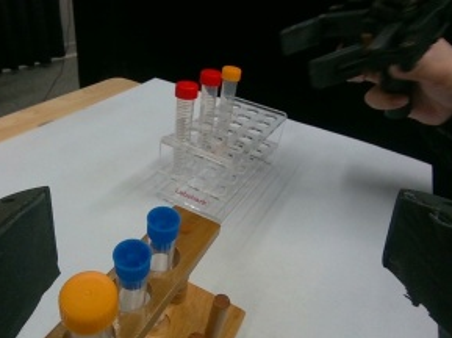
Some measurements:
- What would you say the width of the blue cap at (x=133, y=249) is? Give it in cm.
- About 1.4 cm
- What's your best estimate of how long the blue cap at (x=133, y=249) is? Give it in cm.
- About 2.0 cm
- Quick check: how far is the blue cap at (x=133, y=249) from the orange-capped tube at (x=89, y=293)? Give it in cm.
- About 3.0 cm
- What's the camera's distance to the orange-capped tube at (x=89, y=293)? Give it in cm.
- About 12.2 cm
